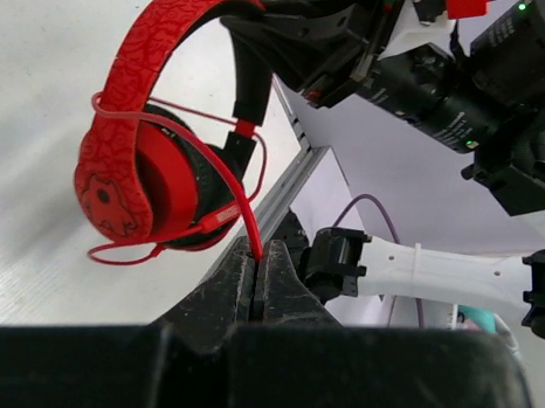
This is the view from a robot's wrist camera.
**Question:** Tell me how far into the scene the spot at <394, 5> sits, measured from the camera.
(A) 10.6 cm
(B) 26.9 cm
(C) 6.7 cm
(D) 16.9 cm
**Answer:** B

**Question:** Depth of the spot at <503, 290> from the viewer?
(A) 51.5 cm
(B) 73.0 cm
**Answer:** A

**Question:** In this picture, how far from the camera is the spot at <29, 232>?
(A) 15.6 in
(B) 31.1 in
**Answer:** A

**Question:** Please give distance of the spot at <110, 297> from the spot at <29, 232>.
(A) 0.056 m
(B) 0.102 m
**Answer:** B

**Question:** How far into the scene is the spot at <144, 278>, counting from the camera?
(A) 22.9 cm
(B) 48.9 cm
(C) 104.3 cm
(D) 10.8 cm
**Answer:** B

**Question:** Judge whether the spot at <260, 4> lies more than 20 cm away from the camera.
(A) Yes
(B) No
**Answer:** A

